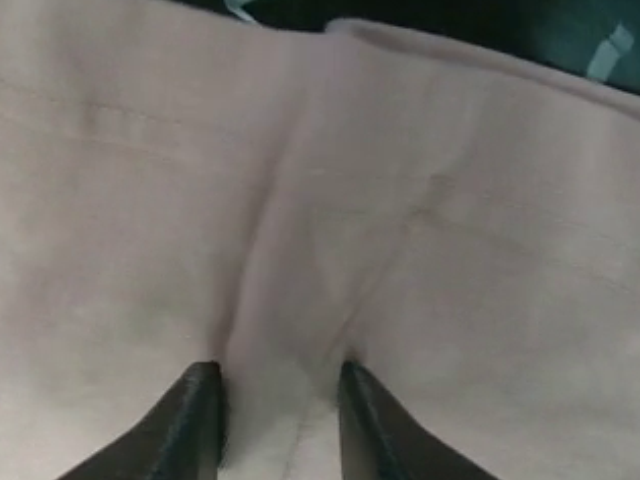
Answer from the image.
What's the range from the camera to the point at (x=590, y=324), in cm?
Approximately 14.2 cm.
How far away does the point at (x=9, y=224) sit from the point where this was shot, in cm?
Approximately 14.5 cm.
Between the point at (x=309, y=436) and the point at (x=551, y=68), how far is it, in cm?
Approximately 8.0 cm.
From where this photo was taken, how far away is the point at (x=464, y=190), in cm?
Approximately 13.6 cm.
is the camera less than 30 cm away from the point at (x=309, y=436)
Yes.
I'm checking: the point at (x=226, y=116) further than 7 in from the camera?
No.
